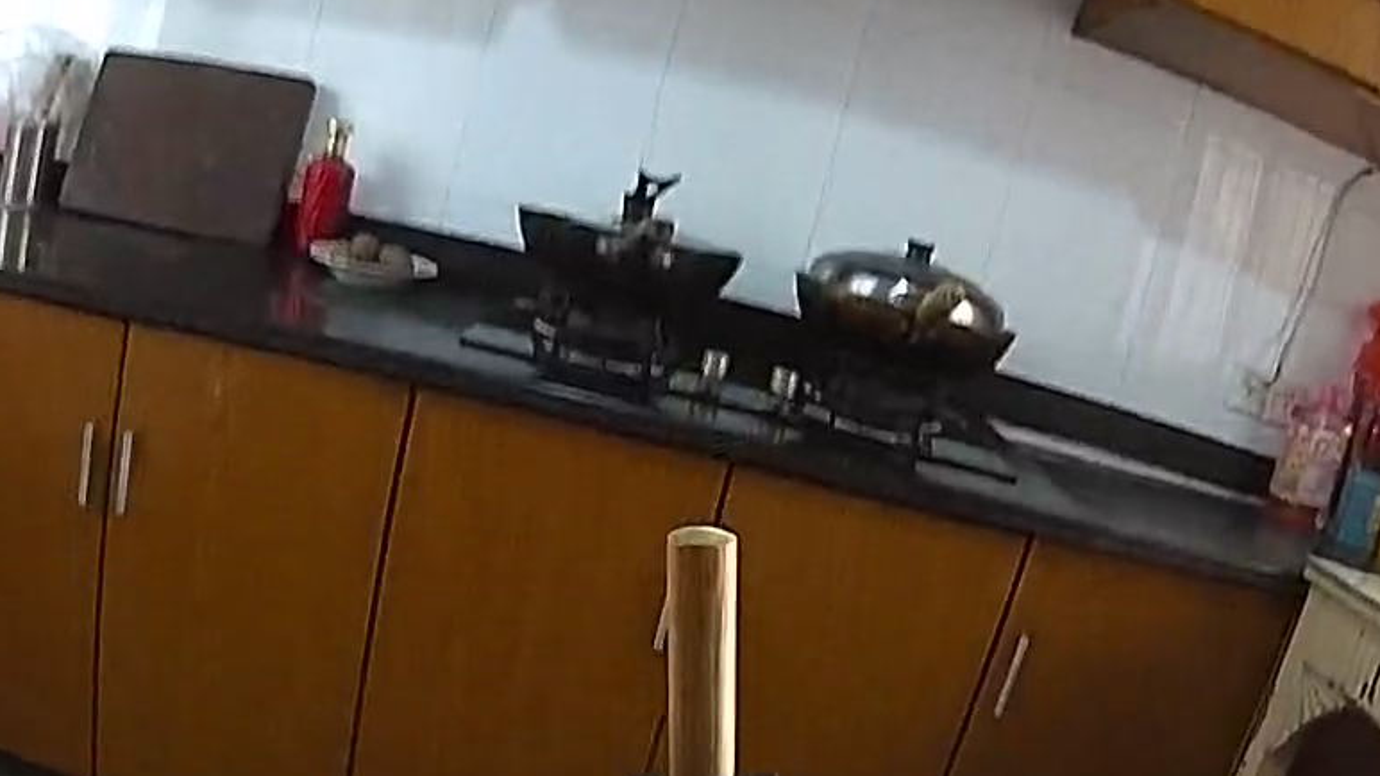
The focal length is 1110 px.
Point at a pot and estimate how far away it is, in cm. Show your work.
Location: (910, 310)
Edge pixels: (816, 259), (1008, 345)
Size in pixels = √((1008 - 816)² + (345 - 259)²) = 210 px
True size ≈ 28.8 cm
Distance from the camera = focal length · true size / size in pixels = 1110 · 28.8 / 210 = 152.2 cm
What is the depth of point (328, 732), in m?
1.347
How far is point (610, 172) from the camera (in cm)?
170.9
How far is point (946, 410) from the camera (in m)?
1.724
